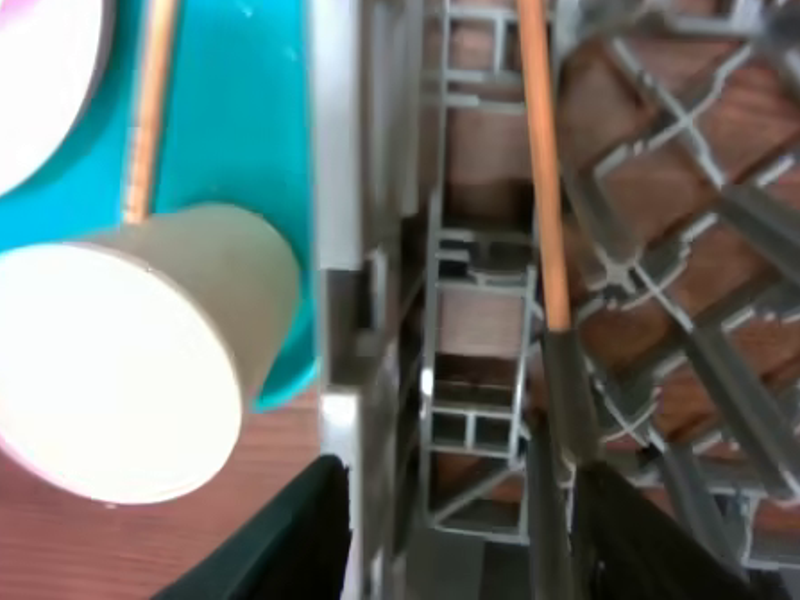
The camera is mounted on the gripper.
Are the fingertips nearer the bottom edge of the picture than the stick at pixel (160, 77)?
Yes.
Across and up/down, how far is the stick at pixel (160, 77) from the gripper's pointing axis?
10.5 cm to the left and 5.0 cm up.
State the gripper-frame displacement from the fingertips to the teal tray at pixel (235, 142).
8.2 cm to the left, 2.7 cm up and 14.0 cm forward.
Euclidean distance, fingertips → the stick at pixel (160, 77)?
18.1 cm.
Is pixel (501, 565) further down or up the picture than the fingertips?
Down.
